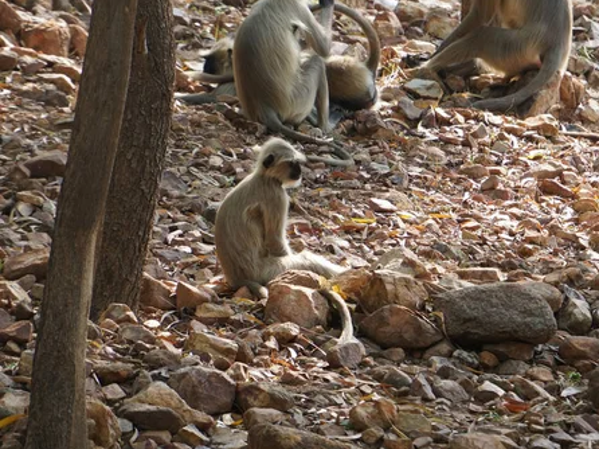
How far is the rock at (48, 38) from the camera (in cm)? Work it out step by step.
Endpoints: (20, 38), (70, 38)
Physical size ≈ 33.7 cm
Apparent size = 70 − 20 = 50 px
Focal length ≈ 2310 px
Distance from the camera = focal length × physical size ÷ apparent size = 2310 × 33.7 ÷ 50 = 1556.9 cm
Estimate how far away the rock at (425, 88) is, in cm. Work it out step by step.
Endpoints: (402, 86), (443, 92)
Physical size ≈ 31.5 cm
Apparent size = √((443 − 402)² + (92 − 86)²) = 41 px
Distance from the camera = focal length × physical size ÷ apparent size = 2310 × 31.5 ÷ 41 = 1774.8 cm
